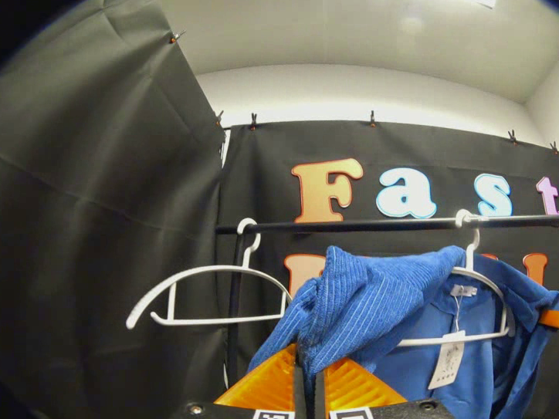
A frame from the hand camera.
Next, the distance between the black rail at [357, 224] and the blue jacket at [387, 305]. Reply in plain English.
Approximately 21.1cm.
At what distance from the camera does the black rail at [357, 224] appear? Reply in plain English.
Maybe 33.1cm.
How far into the scene is pixel [474, 333], counting from the camera? Reply in plain English.
Maybe 21.1cm.
